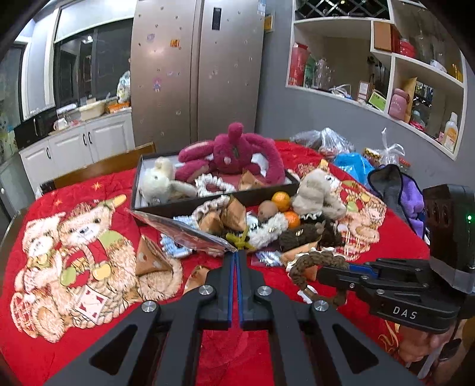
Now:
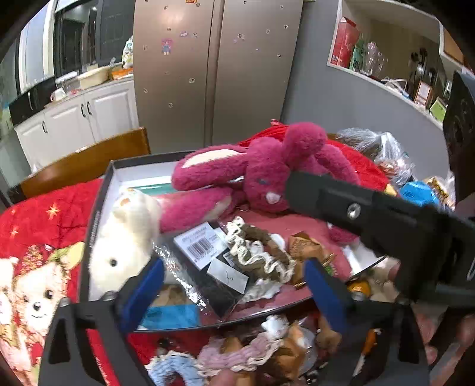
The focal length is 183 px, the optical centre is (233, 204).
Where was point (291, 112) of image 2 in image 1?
[262, 131]
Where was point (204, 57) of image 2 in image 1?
[187, 92]
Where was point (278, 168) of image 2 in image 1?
[227, 145]
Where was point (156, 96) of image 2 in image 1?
[150, 126]
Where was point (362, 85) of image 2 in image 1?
[313, 98]
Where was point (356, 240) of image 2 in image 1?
[281, 179]
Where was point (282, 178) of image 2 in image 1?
[230, 149]
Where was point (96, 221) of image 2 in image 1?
[137, 178]
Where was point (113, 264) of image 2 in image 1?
[156, 178]
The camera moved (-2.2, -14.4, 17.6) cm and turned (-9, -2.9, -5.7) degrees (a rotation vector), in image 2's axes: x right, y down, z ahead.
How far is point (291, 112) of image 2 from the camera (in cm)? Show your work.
Same point in image 1: (262, 131)
Lens distortion: too large to triangulate
Depth by eye ≈ 106.1 cm
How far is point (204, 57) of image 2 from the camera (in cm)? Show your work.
Same point in image 1: (187, 92)
Lens distortion: too large to triangulate
Depth by eye ≈ 69.7 cm
